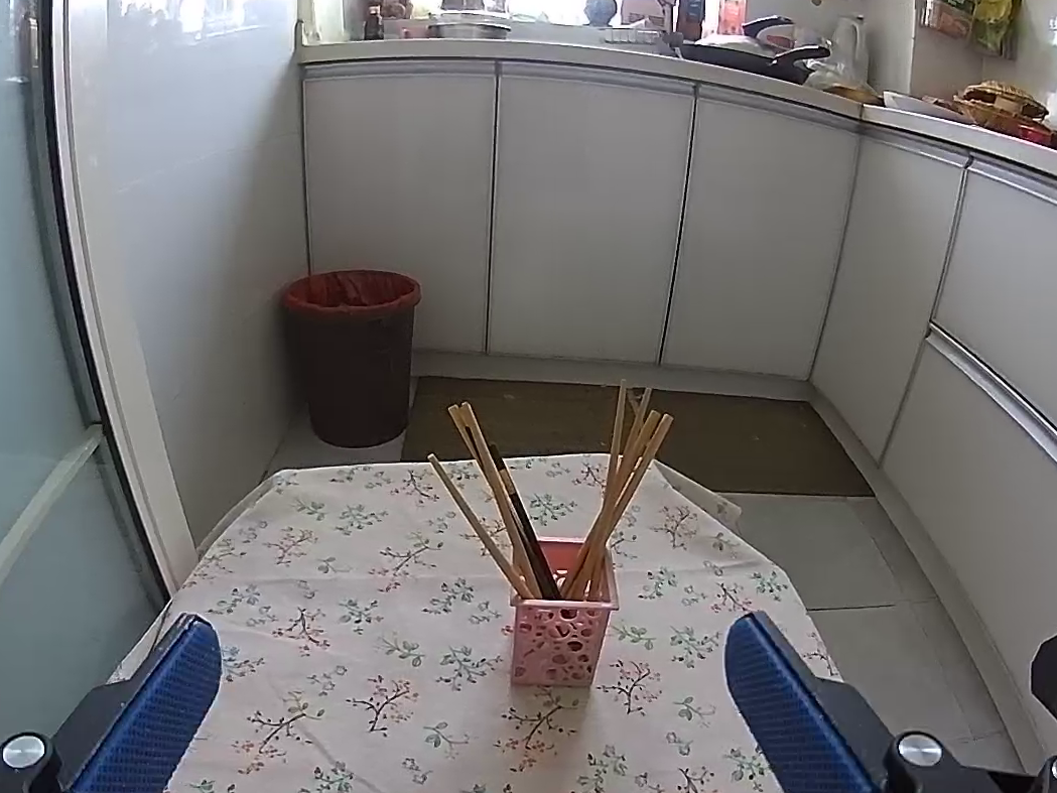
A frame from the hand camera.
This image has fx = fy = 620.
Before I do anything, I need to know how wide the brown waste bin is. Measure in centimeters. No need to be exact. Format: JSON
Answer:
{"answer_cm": 23}
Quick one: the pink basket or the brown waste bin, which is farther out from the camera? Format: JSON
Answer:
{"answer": "brown waste bin"}
